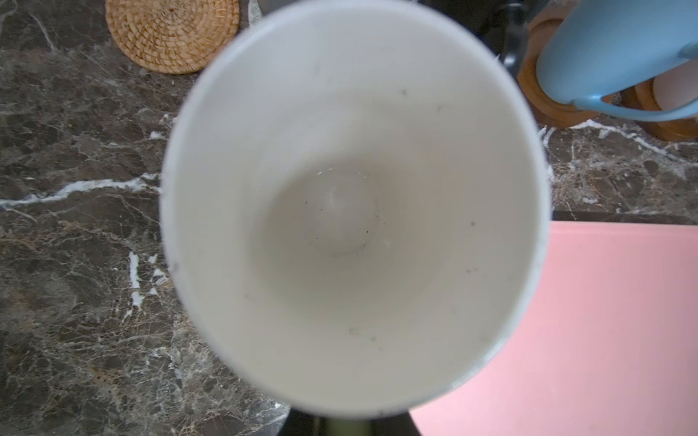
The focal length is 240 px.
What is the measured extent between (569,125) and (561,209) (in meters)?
0.08

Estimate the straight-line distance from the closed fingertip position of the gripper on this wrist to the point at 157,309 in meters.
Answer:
0.17

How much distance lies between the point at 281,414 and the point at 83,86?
0.962 feet

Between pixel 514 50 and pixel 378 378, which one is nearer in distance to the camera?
pixel 378 378

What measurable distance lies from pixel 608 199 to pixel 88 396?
468 millimetres

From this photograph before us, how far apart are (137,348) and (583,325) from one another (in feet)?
1.22

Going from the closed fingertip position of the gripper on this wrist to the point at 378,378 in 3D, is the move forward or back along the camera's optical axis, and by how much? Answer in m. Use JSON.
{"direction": "back", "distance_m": 0.038}

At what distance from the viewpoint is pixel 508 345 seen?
210 mm

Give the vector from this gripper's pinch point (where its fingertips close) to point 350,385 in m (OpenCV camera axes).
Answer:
(0.002, -0.016, -0.040)

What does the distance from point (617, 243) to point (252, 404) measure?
347 mm

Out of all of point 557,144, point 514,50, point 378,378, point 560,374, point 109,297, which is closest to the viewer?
point 378,378

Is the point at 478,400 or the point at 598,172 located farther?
the point at 598,172

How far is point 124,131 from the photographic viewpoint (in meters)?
0.20

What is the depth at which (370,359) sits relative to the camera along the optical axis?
0.202 feet

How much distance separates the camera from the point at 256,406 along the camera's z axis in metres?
0.19

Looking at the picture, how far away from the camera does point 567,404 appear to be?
209 mm

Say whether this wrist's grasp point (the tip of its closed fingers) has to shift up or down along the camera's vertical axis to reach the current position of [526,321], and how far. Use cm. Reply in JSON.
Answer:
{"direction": "down", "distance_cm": 3.3}

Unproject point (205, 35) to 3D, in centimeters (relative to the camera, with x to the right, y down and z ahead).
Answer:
(-12.0, -14.7, 21.0)

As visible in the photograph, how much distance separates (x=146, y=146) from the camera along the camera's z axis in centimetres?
20.0

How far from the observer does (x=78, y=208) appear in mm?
190

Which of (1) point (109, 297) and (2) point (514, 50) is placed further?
(1) point (109, 297)

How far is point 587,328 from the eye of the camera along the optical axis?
0.715ft

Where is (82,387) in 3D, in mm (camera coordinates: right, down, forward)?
(-192, 115, 178)

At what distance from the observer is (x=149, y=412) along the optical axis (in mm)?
180

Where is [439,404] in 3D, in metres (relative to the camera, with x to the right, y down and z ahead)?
(0.076, 0.141, 0.199)

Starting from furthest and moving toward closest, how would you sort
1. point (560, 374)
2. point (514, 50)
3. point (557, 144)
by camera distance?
1. point (557, 144)
2. point (560, 374)
3. point (514, 50)
